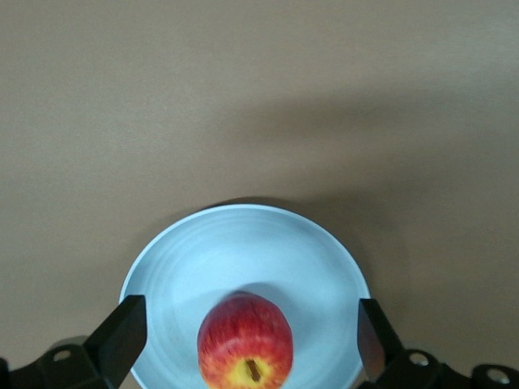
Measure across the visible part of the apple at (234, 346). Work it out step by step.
Actual size: about 6.6 cm
Endpoints: (197, 346), (292, 346)
Size in pixels = 292 - 197 = 95 px
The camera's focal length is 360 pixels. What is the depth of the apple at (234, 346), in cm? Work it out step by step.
Depth = focal length * actual size / size in pixels = 360 * 6.6 / 95 = 25.0 cm
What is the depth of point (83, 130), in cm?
27.5
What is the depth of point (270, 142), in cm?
28.0
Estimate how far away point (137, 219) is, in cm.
28.9
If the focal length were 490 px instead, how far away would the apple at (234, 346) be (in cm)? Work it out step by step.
Depth = focal length * actual size / size in pixels = 490 * 6.6 / 95 = 34.0 cm
